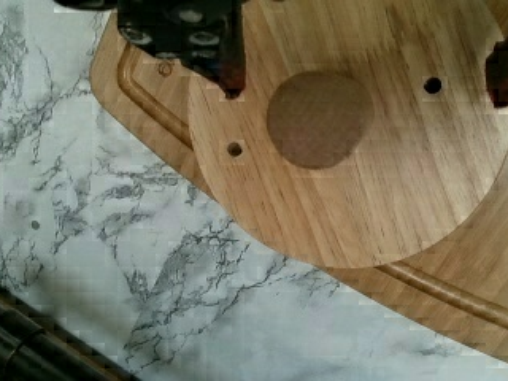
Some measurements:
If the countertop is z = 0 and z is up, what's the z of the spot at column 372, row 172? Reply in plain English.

It's 2.0 in up.

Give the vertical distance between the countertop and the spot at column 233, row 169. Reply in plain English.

It's 1.9 in up.

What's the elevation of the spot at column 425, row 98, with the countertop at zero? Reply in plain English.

It's 2.1 in up.

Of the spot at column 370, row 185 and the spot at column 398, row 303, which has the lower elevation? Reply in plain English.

It's the spot at column 398, row 303.

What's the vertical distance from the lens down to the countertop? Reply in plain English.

It's 10.2 in up.

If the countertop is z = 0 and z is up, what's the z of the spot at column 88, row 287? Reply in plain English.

Its height is 0.0 in.

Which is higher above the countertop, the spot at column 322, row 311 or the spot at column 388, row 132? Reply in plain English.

The spot at column 388, row 132 is higher.

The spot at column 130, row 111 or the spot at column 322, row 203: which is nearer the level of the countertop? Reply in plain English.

It's the spot at column 130, row 111.

